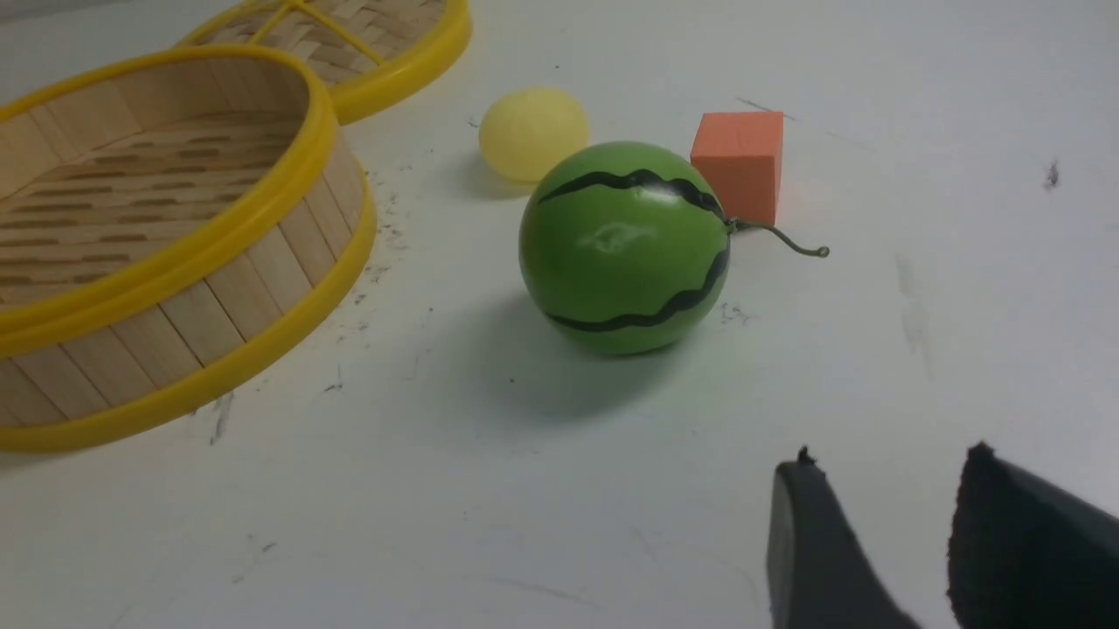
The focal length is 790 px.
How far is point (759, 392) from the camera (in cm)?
28.0
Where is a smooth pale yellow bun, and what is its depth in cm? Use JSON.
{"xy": [534, 129], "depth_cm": 37.9}
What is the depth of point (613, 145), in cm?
27.4
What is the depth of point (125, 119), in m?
0.44
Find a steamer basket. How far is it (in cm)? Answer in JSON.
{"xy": [161, 127], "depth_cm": 44.6}
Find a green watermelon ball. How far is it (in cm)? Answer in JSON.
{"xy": [623, 224], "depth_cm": 25.5}
